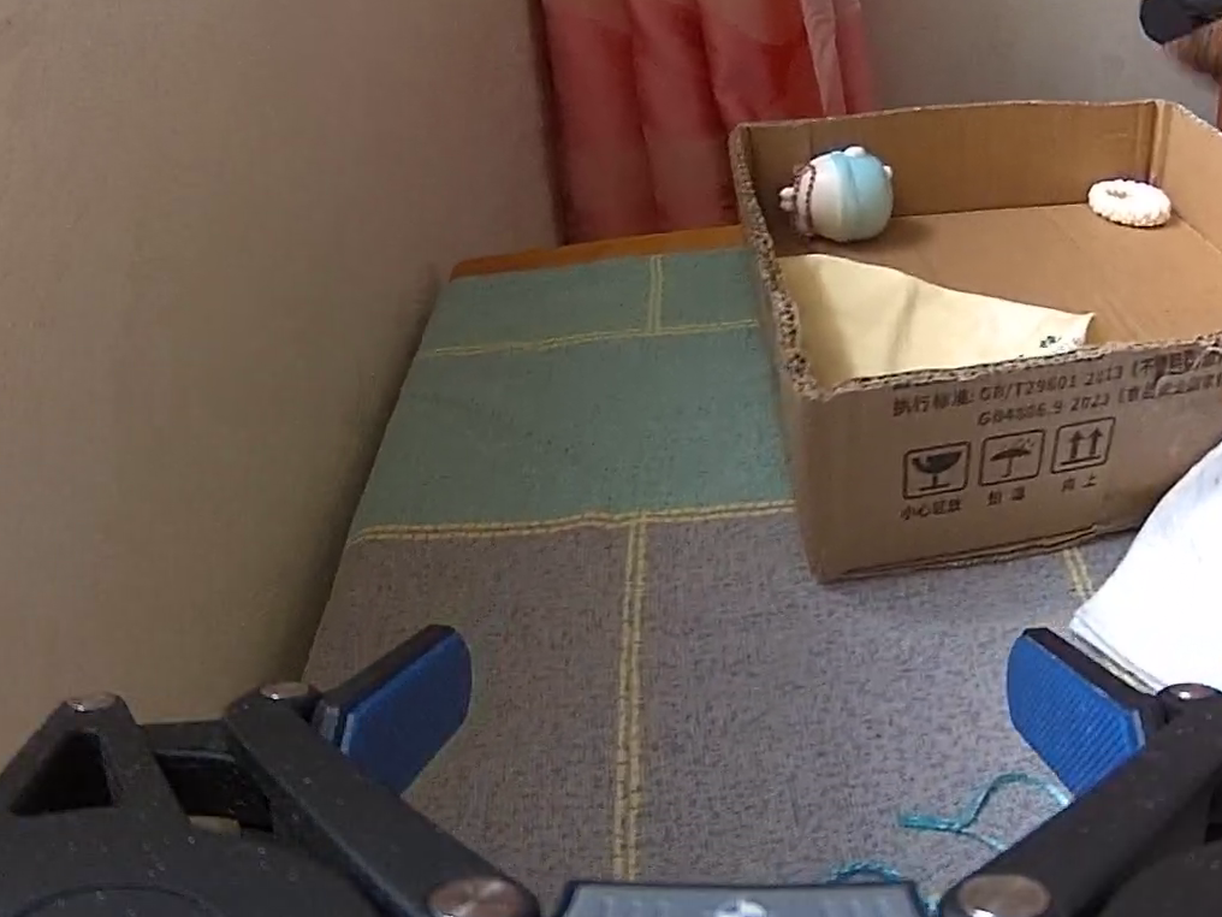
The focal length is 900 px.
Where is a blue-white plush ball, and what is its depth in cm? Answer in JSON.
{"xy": [840, 195], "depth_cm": 42.0}
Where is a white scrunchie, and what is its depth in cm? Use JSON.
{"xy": [1126, 201], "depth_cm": 44.1}
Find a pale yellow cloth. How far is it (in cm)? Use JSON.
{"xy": [872, 320], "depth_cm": 36.4}
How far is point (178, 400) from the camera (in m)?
0.24
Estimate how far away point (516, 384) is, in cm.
39.4
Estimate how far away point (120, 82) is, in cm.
20.2
